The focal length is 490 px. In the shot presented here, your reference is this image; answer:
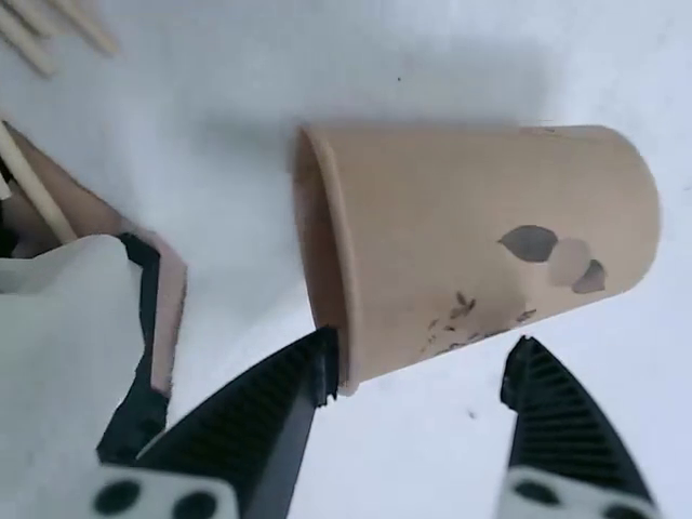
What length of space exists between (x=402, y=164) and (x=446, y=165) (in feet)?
0.04

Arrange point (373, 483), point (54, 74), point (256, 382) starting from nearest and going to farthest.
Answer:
point (256, 382) → point (54, 74) → point (373, 483)

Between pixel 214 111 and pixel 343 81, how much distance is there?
0.04 metres

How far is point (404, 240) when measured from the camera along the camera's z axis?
124 mm

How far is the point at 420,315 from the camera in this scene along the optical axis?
0.13m

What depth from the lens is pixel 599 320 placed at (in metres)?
0.23

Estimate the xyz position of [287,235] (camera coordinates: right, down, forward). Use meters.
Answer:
(-0.027, -0.010, 0.189)

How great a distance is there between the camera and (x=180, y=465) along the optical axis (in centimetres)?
8.6

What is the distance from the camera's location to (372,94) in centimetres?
17.2

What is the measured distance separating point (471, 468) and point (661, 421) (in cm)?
10.3

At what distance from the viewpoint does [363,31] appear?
0.537 ft

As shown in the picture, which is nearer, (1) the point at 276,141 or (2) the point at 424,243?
(2) the point at 424,243

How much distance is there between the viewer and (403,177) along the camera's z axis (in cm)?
12.7

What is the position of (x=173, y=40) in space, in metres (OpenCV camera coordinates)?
(-0.058, -0.070, 0.157)

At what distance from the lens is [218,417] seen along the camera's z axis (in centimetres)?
9.8

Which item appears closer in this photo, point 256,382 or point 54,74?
point 256,382

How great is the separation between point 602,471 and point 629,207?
3.68 inches

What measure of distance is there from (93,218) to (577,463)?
0.16 metres

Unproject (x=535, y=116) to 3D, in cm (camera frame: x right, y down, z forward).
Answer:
(6.8, -5.4, 18.4)

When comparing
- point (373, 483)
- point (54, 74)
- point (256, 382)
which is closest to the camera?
point (256, 382)

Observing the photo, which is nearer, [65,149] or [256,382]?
[256,382]

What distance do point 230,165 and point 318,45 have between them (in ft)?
0.17

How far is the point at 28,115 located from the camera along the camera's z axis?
159 millimetres
